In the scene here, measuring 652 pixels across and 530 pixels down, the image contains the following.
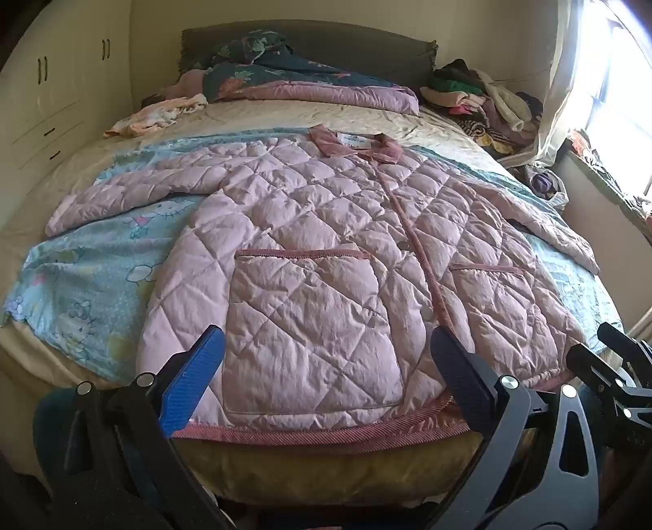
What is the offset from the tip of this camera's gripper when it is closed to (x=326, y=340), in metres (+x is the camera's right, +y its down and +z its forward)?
(0.001, 0.032, 0.068)

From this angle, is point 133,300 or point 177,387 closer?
point 177,387

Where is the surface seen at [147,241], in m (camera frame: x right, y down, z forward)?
(-0.240, -0.024, 0.276)

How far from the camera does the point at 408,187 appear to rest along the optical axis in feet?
1.465

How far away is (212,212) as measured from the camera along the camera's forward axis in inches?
11.87

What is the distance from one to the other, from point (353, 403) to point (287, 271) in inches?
5.33

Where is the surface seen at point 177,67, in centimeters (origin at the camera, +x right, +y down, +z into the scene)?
(-137.2, -177.2, 149.9)

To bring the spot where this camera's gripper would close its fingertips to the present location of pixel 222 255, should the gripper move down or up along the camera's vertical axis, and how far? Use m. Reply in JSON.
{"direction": "up", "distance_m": 0.039}

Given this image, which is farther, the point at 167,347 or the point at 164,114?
the point at 164,114

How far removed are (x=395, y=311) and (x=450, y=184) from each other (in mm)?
379

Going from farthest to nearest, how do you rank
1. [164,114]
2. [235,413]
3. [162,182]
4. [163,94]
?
1. [163,94]
2. [164,114]
3. [162,182]
4. [235,413]

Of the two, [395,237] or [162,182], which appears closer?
[395,237]

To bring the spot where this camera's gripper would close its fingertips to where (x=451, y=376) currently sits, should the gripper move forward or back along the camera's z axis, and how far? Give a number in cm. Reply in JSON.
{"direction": "back", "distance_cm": 4.7}

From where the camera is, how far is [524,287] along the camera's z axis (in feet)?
0.873

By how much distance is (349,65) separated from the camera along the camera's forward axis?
1518 millimetres

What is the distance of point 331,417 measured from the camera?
0.164 metres

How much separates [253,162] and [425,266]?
1.130 ft

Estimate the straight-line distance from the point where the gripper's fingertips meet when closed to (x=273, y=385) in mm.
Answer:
80

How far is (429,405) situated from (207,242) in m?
0.276

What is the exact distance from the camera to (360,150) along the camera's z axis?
57.3cm

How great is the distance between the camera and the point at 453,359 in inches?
3.33

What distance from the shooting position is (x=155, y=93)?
162.5 centimetres

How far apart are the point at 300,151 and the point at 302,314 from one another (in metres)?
0.400

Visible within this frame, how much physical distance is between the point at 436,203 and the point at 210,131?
692mm

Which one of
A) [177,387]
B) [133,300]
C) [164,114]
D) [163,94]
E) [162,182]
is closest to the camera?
[177,387]

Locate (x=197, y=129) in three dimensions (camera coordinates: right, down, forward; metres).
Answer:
(-0.443, -0.450, 0.701)

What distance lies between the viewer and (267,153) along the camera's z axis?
475 millimetres
